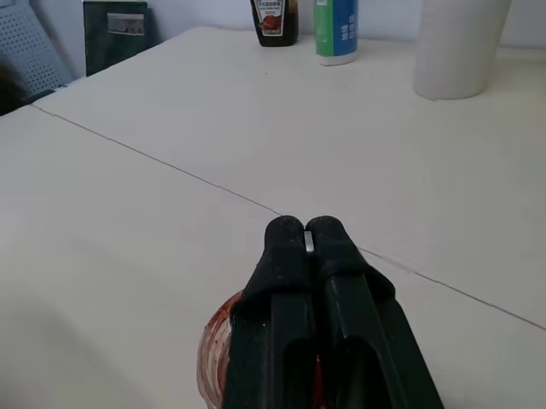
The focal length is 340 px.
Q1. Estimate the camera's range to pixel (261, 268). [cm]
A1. 7.2

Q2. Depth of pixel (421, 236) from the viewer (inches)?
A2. 9.1

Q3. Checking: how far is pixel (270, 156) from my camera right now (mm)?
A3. 327

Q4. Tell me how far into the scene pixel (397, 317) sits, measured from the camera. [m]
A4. 0.064

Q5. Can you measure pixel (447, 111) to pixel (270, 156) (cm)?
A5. 18.9

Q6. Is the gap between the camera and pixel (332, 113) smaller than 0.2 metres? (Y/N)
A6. N.

